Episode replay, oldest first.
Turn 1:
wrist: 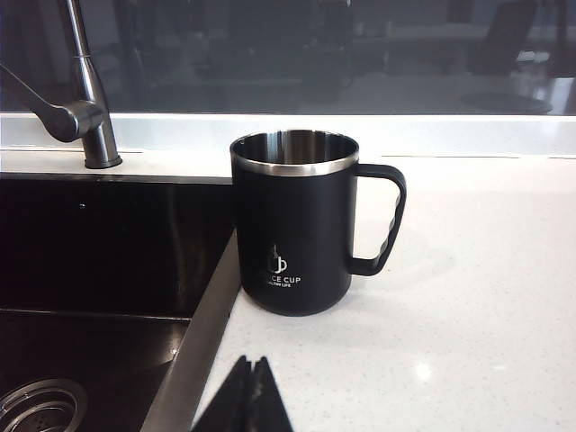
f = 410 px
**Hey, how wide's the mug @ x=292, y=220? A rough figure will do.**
10 cm

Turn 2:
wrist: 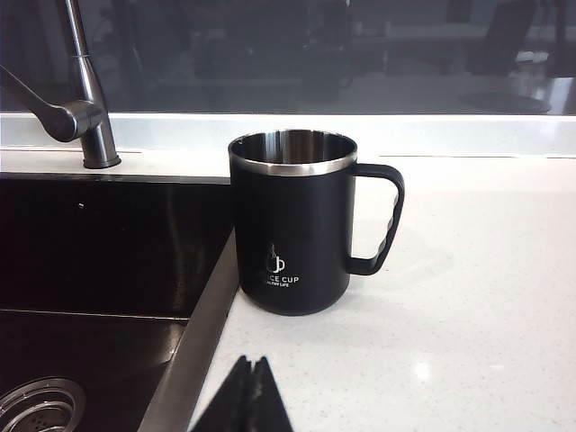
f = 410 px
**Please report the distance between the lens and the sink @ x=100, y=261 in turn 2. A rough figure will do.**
54 cm

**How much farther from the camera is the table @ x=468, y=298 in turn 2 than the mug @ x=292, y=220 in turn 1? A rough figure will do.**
6 cm

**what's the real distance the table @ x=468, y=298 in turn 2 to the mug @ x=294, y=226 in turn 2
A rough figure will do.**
15 cm

